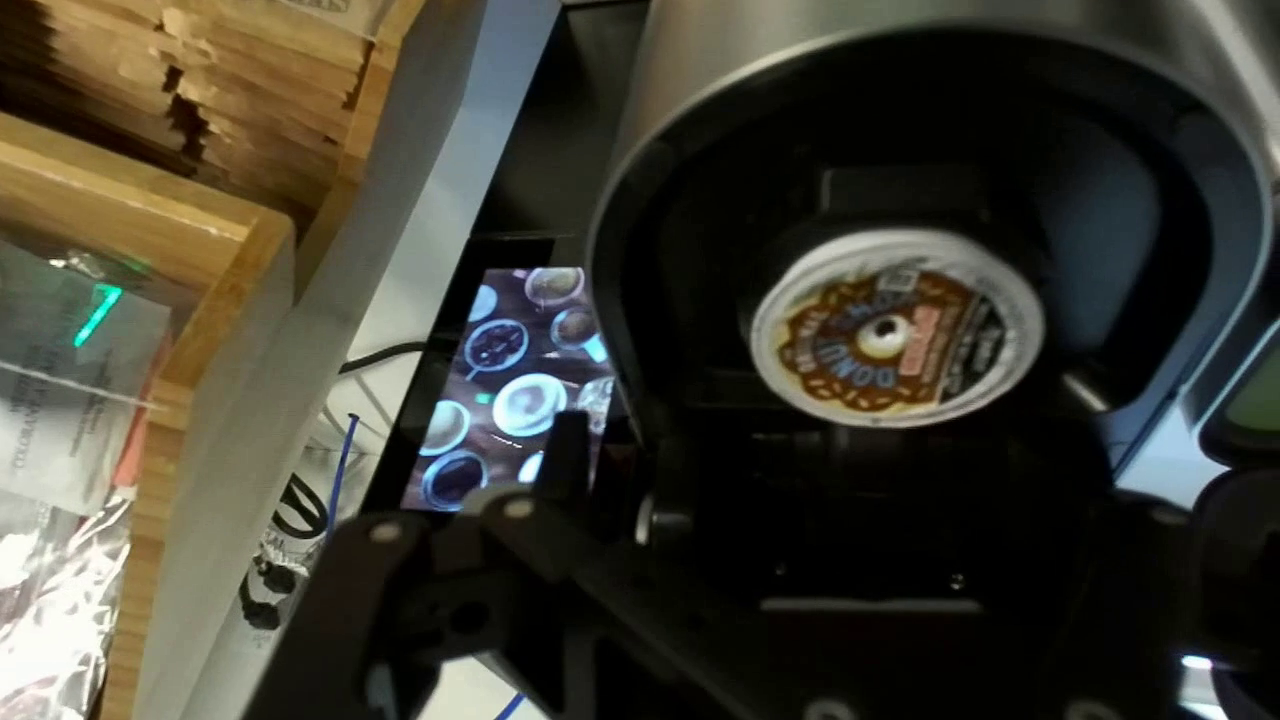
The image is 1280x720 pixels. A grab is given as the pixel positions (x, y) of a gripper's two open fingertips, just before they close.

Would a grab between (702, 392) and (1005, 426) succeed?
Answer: No

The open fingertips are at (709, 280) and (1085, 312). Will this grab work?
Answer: Yes

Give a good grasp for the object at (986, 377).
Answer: [[693, 329], [1111, 297]]

